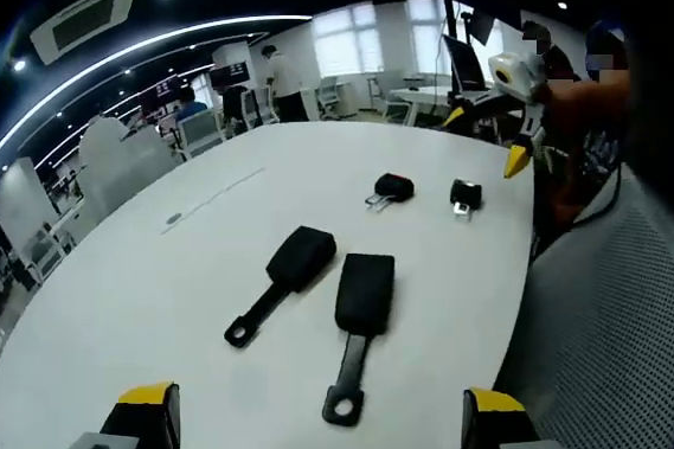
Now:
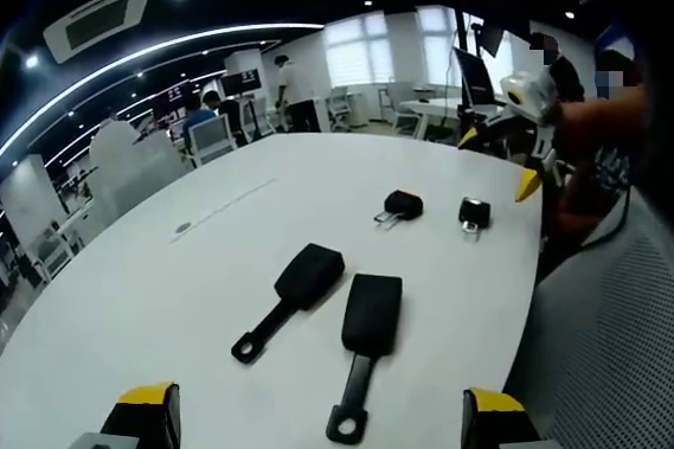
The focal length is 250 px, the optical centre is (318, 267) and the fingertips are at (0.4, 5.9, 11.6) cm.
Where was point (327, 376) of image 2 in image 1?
[320, 356]
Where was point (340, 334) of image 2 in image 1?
[333, 314]
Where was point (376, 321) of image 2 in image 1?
[369, 301]
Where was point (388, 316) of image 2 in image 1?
[381, 295]
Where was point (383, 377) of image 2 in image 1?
[378, 356]
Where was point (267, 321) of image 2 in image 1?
[259, 304]
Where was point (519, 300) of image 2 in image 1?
[512, 279]
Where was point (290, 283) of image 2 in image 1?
[282, 265]
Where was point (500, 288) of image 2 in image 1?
[493, 268]
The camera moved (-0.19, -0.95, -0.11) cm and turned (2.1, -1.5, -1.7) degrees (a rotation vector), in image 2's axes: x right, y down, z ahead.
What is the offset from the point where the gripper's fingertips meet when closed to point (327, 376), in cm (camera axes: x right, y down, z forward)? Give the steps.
In image 1: (320, 356)
Lens distortion: small
With the camera's turn undone = (320, 356) rotated by (-2.1, 1.5, 1.7) degrees = (324, 367)
Disparity in y = 367 - 376 = -9 px, too small to triangulate
Depth by eye ≈ 19.8 cm
Right of the camera ≈ 0.8 cm
Down from the camera ≈ 9.2 cm
From the fingertips = (right, down, depth) - fingertips = (0.8, 9.2, 19.8) - (0.4, 5.9, 11.6) = (0.4, 3.3, 8.2) cm
Between the fingers? no
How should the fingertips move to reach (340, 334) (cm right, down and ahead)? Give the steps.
In image 1: (333, 314)
Lens distortion: small
With the camera's turn undone = (333, 314) rotated by (-2.1, 1.5, 1.7) degrees = (338, 324)
Disparity in y = 324 - 334 = -10 px
Pixels from centre = 324 - 267 = 57 px
Depth = (focal length * move down - pixels from centre * move ahead) / disparity = (250 * (-0.95) - 57 * (-0.11)) / (-10) = (-237.5 - (-6.27)) / (-10) = -231.23 / (-10) = 23.1 cm
Right of the camera ≈ 2.1 cm
Down from the camera ≈ 6.4 cm
From the fingertips = (right, down, depth) - fingertips = (2.1, 6.4, 23.1) - (0.4, 5.9, 11.6) = (1.7, 0.5, 11.5) cm
Between the fingers? no
